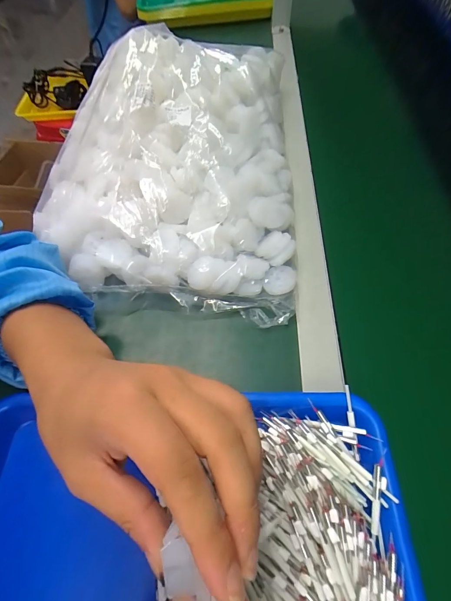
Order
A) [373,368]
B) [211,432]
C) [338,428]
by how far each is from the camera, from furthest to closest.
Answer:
1. [373,368]
2. [338,428]
3. [211,432]

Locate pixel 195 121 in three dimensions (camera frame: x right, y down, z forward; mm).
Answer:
(-36, -217, 362)

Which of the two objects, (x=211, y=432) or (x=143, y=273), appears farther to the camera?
(x=143, y=273)

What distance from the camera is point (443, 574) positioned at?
0.562 metres

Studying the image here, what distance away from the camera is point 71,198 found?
1.122 ft

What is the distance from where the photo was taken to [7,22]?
6.302ft

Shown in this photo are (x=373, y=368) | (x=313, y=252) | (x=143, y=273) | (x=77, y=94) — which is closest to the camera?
(x=143, y=273)

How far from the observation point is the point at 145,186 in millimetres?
316

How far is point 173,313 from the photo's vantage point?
32.4 centimetres

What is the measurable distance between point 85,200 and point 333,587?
1.302 ft

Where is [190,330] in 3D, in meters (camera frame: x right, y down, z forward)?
(-0.037, 0.032, 0.322)

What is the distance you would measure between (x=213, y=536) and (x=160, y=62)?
491mm

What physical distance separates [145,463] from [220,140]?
35.7cm

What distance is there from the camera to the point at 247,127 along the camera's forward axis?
0.400 meters

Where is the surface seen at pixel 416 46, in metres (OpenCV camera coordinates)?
(0.493, -0.659, 0.773)

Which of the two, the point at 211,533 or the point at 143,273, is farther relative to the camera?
the point at 143,273

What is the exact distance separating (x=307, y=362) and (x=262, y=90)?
0.390m

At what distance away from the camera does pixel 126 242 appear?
32.9cm

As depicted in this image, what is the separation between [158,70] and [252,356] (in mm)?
373

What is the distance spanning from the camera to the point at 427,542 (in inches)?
23.41

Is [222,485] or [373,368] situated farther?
[373,368]

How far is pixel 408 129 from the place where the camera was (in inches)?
34.74

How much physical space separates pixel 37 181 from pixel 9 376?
2.999 ft
